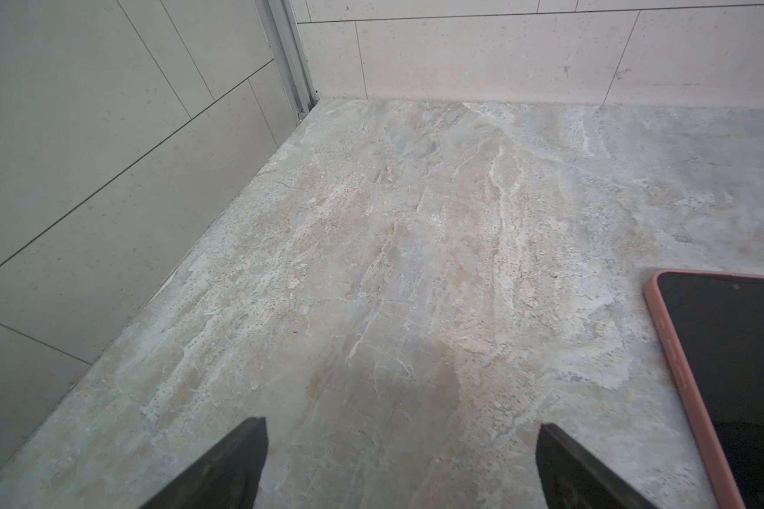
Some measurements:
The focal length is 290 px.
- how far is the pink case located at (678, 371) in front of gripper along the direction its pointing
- Approx. 4.6 centimeters.
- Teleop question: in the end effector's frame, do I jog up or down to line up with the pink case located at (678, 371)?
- Shift down.
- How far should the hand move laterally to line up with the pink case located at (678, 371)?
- 14.0 centimeters to the right, more or less.
